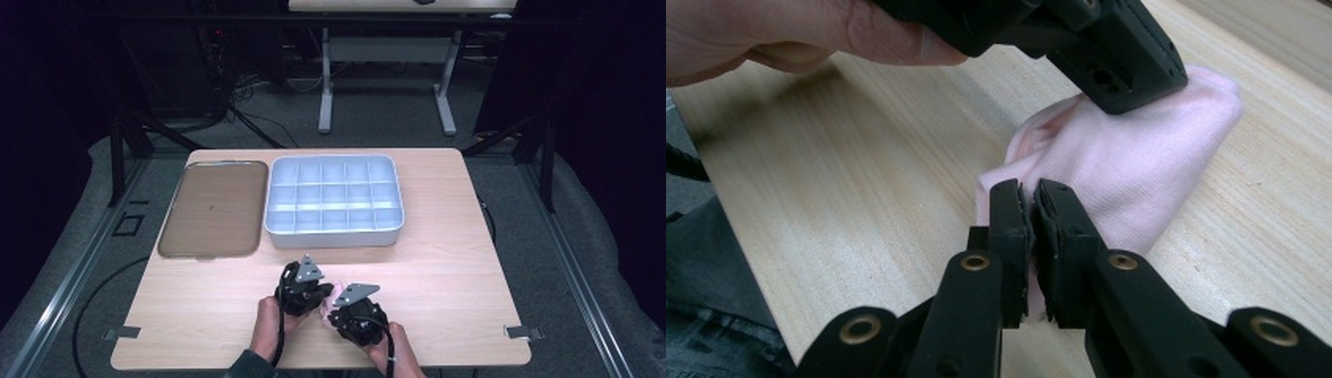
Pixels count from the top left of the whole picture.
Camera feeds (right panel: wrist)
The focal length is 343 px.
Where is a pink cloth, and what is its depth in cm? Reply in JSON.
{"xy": [1128, 158], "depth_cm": 9.0}
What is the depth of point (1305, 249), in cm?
11.3
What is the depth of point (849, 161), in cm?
14.0
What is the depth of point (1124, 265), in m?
0.066
